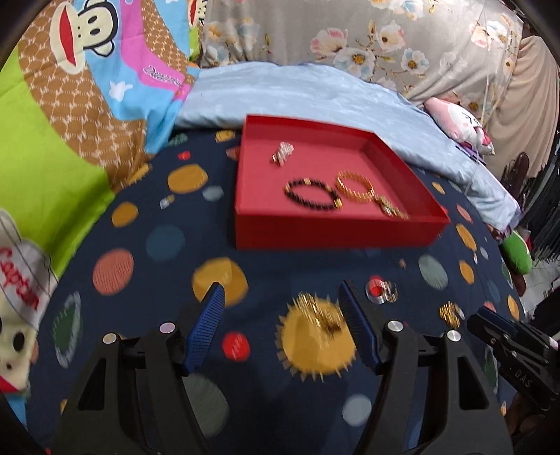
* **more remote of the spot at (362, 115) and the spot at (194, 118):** The spot at (362, 115).
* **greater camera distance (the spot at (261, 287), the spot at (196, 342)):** The spot at (261, 287).
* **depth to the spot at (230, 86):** 18.9 inches.
